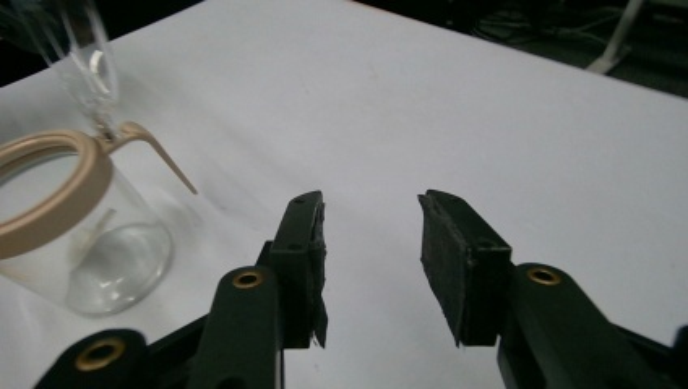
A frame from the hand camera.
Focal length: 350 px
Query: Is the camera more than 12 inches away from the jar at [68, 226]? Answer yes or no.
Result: no
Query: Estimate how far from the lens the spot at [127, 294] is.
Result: Maybe 22.1 centimeters.
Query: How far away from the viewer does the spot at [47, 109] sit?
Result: 39.3 centimeters from the camera.
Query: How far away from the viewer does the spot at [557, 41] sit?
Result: 154.2 centimeters.
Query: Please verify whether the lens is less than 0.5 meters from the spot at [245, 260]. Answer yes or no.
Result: yes
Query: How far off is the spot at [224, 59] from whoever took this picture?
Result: The spot at [224, 59] sits about 42.3 centimeters away.
